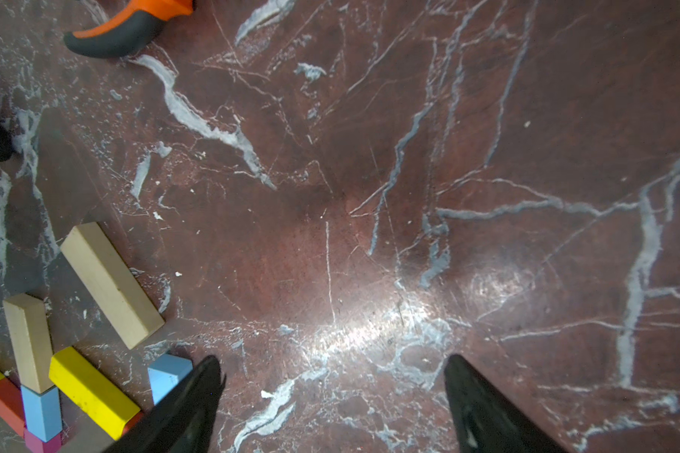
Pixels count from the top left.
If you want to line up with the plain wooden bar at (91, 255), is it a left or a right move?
That's left.
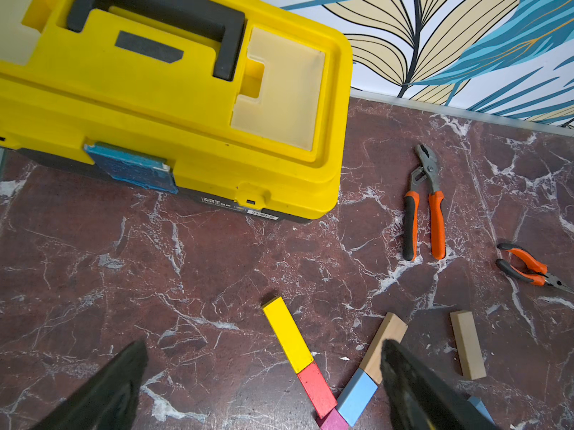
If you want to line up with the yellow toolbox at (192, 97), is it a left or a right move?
That's left.
